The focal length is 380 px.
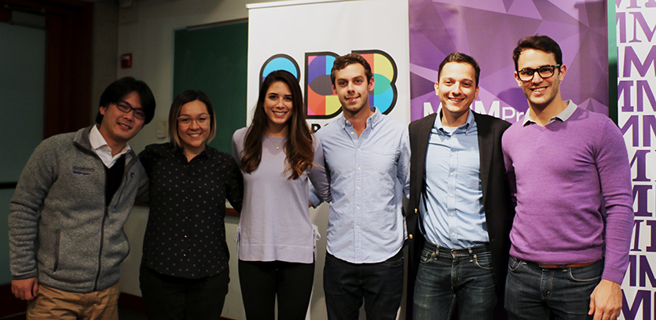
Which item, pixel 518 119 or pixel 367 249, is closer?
pixel 367 249

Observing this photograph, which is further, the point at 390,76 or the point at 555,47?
the point at 390,76

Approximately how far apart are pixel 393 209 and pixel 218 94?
87.1 inches

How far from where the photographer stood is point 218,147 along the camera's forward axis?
3506 millimetres

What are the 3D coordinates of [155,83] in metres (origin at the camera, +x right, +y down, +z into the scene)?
(-1.69, -0.75, 3.69)

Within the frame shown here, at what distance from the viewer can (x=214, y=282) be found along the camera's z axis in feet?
5.80

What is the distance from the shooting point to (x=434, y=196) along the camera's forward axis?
182 centimetres

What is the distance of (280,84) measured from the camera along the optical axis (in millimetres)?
1864

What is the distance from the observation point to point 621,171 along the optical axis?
1.52 m

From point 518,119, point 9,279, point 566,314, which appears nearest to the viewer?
point 566,314

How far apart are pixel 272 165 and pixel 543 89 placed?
128 cm

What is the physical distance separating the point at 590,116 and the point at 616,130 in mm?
107

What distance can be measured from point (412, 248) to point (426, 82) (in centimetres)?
107

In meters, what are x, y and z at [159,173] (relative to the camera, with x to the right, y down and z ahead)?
(-0.80, 0.06, 1.78)

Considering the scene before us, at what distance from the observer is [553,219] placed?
1.57 meters

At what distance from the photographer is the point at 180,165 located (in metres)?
1.80

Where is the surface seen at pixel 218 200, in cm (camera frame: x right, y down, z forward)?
(-53, 20, 182)

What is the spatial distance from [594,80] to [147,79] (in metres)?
3.67

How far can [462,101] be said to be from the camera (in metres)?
1.75

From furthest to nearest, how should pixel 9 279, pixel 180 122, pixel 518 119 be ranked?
pixel 9 279, pixel 518 119, pixel 180 122

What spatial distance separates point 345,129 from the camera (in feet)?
6.57

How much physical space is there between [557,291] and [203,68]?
3190 millimetres

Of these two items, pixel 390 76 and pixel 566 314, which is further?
pixel 390 76
